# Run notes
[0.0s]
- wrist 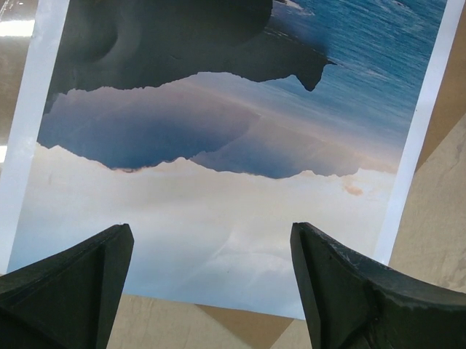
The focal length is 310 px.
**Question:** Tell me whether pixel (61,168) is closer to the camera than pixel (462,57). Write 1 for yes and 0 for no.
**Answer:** 1

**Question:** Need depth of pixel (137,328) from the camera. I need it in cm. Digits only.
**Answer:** 22.8

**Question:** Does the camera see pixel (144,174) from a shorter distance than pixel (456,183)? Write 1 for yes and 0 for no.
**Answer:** 1

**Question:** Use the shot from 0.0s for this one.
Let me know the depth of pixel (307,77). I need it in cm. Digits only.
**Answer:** 23.5

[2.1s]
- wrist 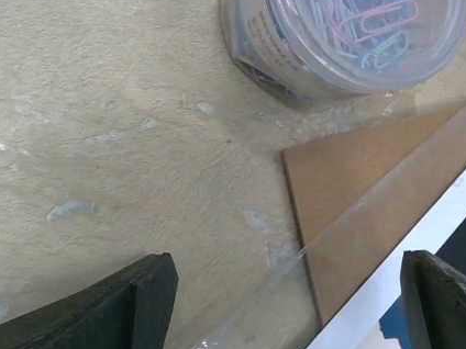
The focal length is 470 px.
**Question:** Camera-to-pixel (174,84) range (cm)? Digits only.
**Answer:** 15.6

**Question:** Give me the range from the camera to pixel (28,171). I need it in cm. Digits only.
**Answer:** 14.6

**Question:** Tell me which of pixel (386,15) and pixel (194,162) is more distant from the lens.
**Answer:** pixel (194,162)

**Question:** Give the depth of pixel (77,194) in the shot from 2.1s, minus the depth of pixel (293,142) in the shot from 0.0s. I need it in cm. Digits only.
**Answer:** -8.9

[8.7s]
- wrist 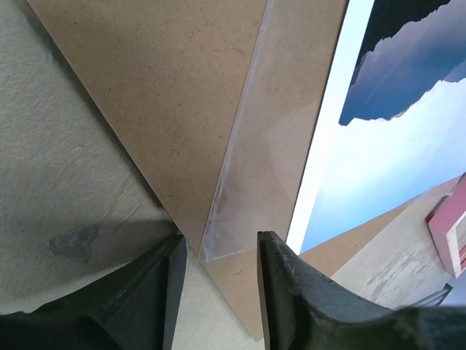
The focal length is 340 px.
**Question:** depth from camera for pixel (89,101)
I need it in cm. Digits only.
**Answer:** 9.8

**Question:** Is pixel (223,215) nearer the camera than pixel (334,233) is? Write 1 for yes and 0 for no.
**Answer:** 1

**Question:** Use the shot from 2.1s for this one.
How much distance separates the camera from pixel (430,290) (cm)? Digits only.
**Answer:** 12.1

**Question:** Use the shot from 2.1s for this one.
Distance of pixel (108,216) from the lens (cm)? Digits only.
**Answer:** 15.2

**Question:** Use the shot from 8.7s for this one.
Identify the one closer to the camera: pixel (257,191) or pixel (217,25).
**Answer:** pixel (217,25)

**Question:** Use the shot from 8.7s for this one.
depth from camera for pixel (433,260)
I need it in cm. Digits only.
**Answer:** 49.2

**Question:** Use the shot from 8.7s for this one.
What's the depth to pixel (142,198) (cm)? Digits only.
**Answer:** 12.6

